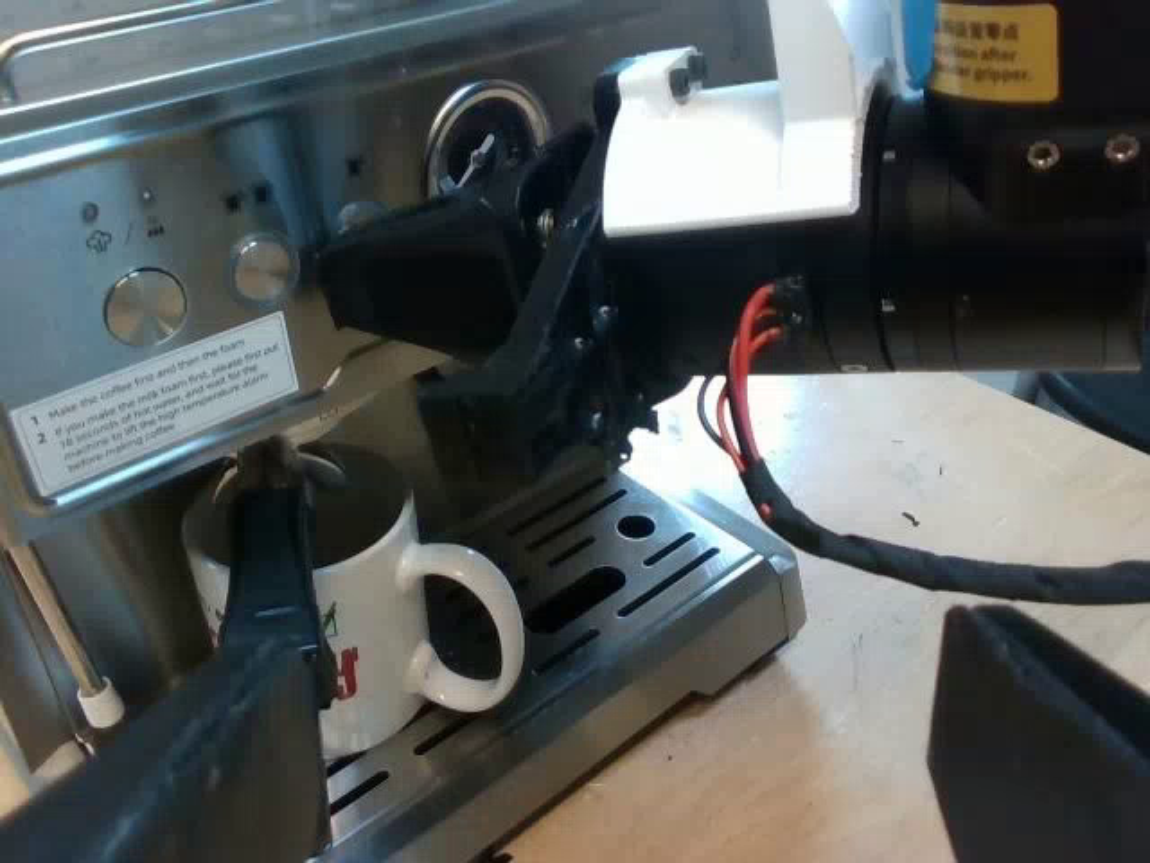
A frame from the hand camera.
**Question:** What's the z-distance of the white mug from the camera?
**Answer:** approx. 0.374 m

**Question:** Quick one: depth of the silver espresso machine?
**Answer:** approx. 0.248 m

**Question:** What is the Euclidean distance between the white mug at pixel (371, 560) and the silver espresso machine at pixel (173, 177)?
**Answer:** approx. 0.161 m

